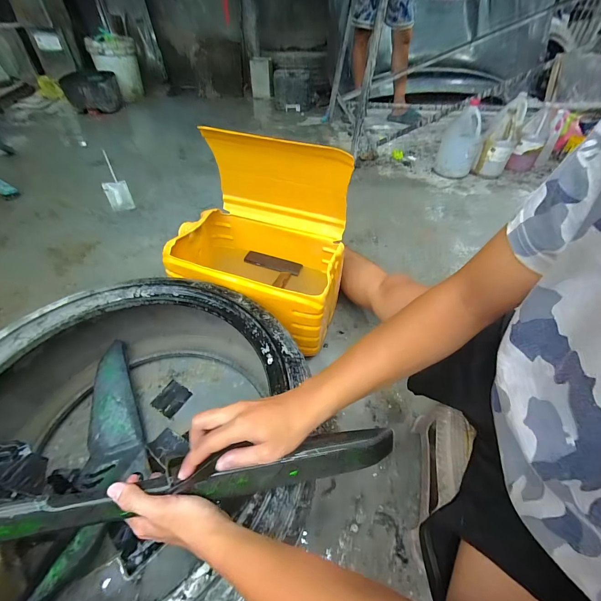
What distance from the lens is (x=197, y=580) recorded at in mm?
326

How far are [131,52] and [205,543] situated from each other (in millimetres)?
2479

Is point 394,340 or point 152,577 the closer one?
point 394,340

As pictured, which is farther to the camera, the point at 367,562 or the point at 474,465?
the point at 367,562

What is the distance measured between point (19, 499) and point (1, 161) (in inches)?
66.17

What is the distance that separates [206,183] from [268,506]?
4.710 ft

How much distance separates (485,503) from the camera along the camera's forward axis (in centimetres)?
33.3

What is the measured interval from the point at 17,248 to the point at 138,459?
0.91 meters

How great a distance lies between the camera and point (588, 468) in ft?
0.72

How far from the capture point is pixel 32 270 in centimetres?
95.1

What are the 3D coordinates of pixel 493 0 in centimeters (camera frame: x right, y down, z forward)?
(98.4, -153.0, 154.2)

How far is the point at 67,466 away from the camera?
588 millimetres

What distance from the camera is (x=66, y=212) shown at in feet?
3.67

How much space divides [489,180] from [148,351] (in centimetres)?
162.6

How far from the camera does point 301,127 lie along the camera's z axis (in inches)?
75.02

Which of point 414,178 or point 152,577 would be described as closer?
point 152,577

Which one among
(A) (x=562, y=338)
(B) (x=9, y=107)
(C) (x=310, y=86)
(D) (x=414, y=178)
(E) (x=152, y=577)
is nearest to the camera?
(A) (x=562, y=338)

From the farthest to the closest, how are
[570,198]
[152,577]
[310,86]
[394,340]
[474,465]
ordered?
1. [310,86]
2. [152,577]
3. [474,465]
4. [394,340]
5. [570,198]

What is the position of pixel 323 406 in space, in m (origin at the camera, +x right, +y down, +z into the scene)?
(0.025, 0.117, 0.336)

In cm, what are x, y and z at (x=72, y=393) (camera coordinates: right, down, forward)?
(-49.6, 20.3, 65.9)

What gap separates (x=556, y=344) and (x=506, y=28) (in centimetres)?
230.7

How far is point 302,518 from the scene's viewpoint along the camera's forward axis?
377 mm

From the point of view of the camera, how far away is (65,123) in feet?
6.00
